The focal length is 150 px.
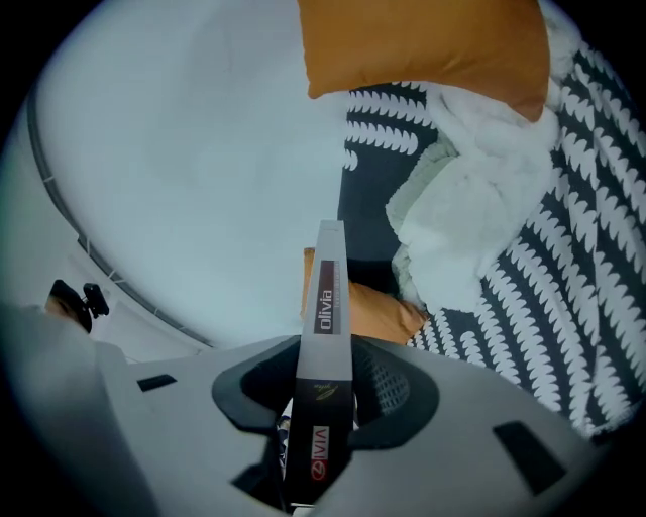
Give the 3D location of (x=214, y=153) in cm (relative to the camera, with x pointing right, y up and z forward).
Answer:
(-33.8, 32.6, 34.0)

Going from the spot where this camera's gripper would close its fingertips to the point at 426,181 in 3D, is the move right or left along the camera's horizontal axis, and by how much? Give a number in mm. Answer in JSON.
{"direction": "right", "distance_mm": 218}

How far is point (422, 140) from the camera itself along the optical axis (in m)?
0.243

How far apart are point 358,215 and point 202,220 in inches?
24.28

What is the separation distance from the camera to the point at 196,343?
77.24 inches

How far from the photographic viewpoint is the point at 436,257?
310 mm

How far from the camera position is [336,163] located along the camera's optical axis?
1.265 ft

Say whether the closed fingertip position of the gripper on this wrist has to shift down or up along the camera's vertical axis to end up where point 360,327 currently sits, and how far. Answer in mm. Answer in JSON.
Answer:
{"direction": "down", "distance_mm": 172}

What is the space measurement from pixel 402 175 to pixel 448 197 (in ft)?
0.397

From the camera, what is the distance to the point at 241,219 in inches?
20.72

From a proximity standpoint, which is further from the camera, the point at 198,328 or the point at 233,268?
the point at 198,328

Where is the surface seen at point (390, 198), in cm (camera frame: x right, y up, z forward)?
(16.2, 16.4, 35.9)

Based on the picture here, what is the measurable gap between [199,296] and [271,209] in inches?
42.35

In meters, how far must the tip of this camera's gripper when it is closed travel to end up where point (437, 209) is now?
0.333

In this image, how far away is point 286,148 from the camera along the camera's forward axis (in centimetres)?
35.4

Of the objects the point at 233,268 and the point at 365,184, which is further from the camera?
the point at 233,268

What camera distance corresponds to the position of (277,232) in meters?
0.575

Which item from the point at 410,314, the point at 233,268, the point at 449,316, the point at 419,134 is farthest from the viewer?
the point at 233,268

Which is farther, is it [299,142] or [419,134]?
[299,142]

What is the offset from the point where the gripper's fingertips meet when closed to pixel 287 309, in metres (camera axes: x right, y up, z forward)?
(-0.287, -0.296, 0.977)

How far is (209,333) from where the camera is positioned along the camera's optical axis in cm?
179.1

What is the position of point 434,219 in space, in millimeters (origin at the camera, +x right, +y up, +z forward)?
(234, 93, 286)

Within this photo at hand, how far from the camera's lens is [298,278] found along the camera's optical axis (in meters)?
0.795

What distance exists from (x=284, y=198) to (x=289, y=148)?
15.7cm

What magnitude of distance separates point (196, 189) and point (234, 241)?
265 millimetres

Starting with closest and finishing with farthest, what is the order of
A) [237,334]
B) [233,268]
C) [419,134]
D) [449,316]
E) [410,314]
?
1. [419,134]
2. [449,316]
3. [410,314]
4. [233,268]
5. [237,334]

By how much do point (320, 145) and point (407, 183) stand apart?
0.245 m
